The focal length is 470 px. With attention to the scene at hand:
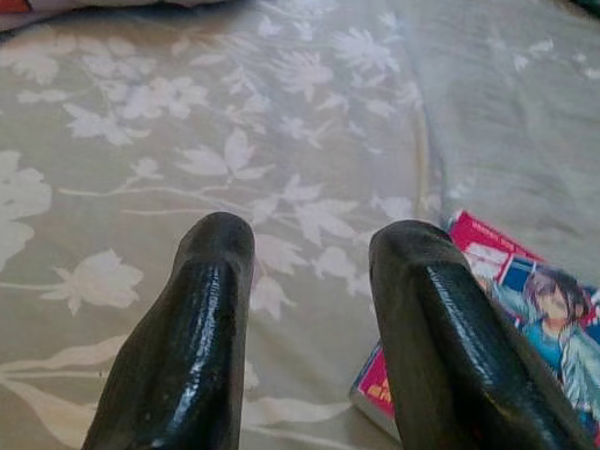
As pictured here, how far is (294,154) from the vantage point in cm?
40.8

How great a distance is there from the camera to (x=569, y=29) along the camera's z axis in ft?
2.496

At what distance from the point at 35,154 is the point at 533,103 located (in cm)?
55.2

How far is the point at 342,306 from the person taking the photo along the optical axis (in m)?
0.319

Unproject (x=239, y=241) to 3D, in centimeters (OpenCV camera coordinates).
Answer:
(-1.2, 0.3, 9.4)

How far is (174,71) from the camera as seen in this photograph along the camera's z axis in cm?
43.8

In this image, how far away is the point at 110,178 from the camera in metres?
0.337

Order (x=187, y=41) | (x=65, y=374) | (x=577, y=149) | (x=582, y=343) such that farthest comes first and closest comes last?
(x=577, y=149) → (x=187, y=41) → (x=582, y=343) → (x=65, y=374)

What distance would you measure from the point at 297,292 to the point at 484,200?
0.718 ft

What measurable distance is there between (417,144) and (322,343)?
247 mm

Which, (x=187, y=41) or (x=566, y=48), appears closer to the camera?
(x=187, y=41)

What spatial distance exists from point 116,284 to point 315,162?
199 millimetres

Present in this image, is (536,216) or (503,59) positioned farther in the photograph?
(503,59)

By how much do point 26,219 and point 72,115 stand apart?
0.111 meters

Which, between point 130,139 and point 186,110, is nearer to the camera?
point 130,139

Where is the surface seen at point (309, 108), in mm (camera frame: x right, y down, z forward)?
(9, -114, 456)

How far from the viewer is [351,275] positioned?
0.337m

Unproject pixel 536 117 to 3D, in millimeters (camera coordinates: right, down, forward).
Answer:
(282, -128, 563)

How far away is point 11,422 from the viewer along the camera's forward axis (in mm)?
225

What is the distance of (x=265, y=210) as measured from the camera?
35.8 centimetres

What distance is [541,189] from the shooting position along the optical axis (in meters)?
0.470

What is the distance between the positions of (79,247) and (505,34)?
2.198 ft

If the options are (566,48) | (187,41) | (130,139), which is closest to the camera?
(130,139)
